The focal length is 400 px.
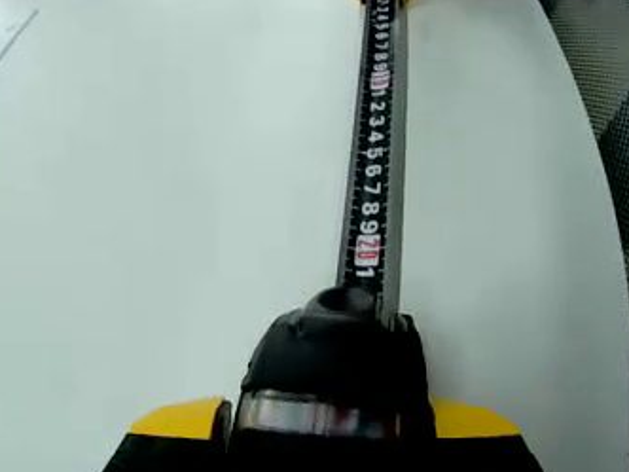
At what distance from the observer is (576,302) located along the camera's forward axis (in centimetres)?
15.8

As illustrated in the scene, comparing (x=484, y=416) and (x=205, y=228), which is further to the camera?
(x=205, y=228)

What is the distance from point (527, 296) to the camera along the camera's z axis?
0.539 ft

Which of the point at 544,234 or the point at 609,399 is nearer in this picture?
the point at 609,399

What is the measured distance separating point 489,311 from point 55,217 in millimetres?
256

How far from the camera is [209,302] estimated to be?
184 mm

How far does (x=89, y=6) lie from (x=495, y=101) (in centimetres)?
43.5

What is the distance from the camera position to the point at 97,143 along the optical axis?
0.243 m

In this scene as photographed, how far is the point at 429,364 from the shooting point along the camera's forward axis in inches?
6.29

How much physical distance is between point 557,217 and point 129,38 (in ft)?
1.162

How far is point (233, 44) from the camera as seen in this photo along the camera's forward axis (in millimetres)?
266

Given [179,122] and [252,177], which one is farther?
[179,122]

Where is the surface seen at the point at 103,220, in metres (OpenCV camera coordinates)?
(-0.125, -0.008, 0.214)

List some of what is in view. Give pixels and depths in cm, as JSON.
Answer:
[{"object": "black tape measure case", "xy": [324, 427], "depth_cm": 7.6}]

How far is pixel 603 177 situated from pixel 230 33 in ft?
0.901

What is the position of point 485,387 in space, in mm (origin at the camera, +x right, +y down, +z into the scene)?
(72, 65, 151)

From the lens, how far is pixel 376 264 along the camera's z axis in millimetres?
175

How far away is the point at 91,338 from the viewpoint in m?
0.184
